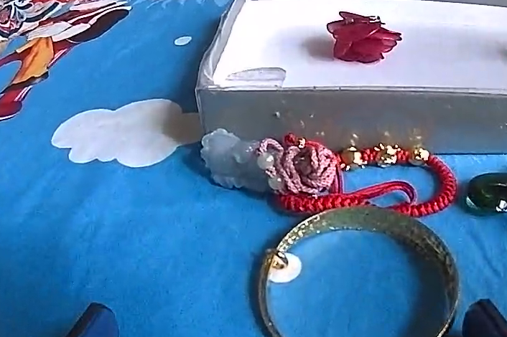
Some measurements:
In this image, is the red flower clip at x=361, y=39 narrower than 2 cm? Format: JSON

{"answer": false}

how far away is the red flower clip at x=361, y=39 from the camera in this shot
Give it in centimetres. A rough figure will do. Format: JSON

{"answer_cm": 24}

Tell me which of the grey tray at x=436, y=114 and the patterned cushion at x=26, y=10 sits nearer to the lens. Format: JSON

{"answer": "grey tray"}

